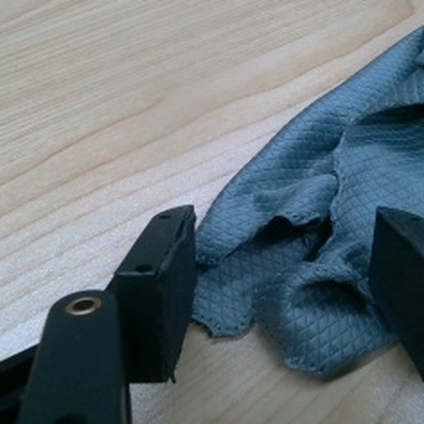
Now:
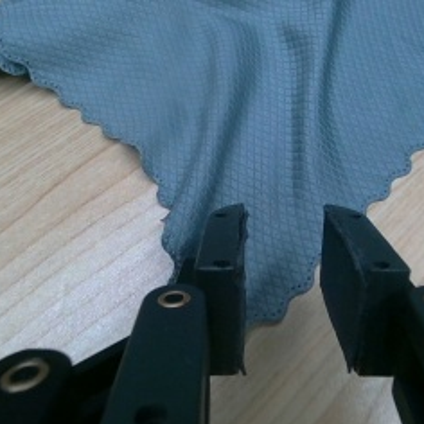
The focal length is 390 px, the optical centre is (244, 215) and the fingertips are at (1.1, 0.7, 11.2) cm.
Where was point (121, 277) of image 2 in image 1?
[120, 244]
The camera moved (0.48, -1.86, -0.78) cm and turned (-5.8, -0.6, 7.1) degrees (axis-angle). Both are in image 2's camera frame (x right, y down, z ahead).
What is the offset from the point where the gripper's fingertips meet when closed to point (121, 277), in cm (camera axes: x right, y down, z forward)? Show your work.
Match in image 1: (120, 244)
Lens distortion: small
Corrected for the turn = (120, 244) rotated by (5.8, 0.6, -7.1) degrees = (127, 219)
Disparity in y = 219 − 277 = -58 px
Pixels from centre = 219 − 215 = 4 px
Depth = (focal length × move down − pixels from centre × move ahead) / disparity = (390 × (-1.86) − 4 × (-0.78)) / (-58) = (-725.4 − (-3.12)) / (-58) = -722.28 / (-58) = 12.5 cm
Right of the camera = (x − centre x) × depth / focal length = (121 − 244) × 12.5 / 390 = -3.9 cm
Down from the camera = (y − centre y) × depth / focal length = (277 − 215) × 12.5 / 390 = 2.0 cm
From the fingertips = (right, down, depth) − fingertips = (-3.9, 2.0, 12.5) − (1.1, 0.7, 11.2) = (-5.0, 1.3, 1.3) cm
Between the fingers? maybe
